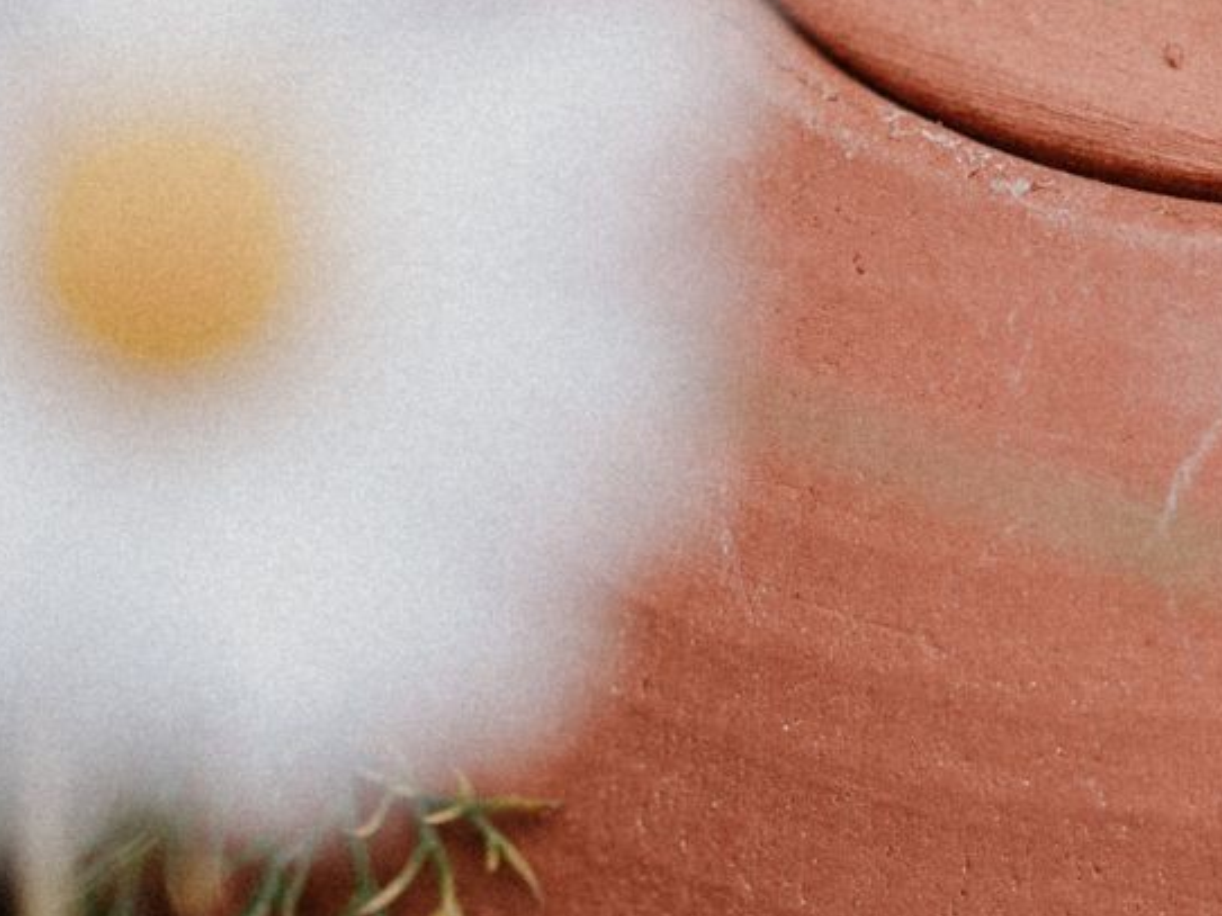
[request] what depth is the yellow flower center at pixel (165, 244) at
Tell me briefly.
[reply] 25.2 cm from the camera.
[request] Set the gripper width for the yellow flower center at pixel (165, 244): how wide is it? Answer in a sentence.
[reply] It measures about 1.2 cm.
